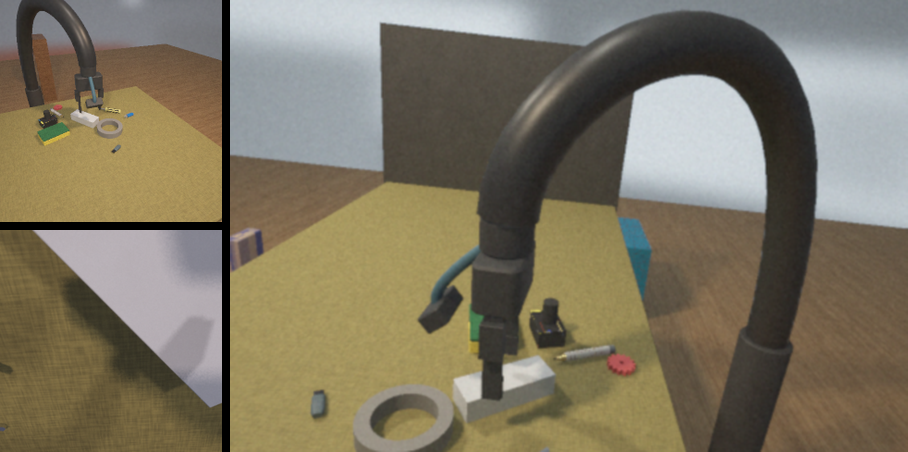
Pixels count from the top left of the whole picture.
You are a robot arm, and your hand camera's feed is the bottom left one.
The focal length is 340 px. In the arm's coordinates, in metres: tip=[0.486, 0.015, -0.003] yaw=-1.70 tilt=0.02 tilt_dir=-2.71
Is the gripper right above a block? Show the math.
Block: pixel (153, 259)
Going straight down, the gripper lands at: (111, 292)
Error right in the image ≈ 0.013 m
Error up in the image ≈ 0.013 m
Image right, in the arm's axes = (cos(yaw), sin(yaw)) = (cos(-1.70), sin(-1.70)) = (-0.129, -0.992)
Image up, in the arm's axes = (-sin(yaw), cos(yaw)) = (0.992, -0.129)
Move = error right * image right + error up * image up = 0.013 * (-0.129, -0.992) + 0.013 * (0.992, -0.129) = (0.011, -0.015) m
New position = tip + move = (0.486, 0.015) + (0.011, -0.015) = (0.497, 0.000) m
Length of the move = sqrt(0.011^2 + (-0.015)^2) = 0.019 m
Lined up (within 0.02 m)? 0.019 < 0.02, so yes
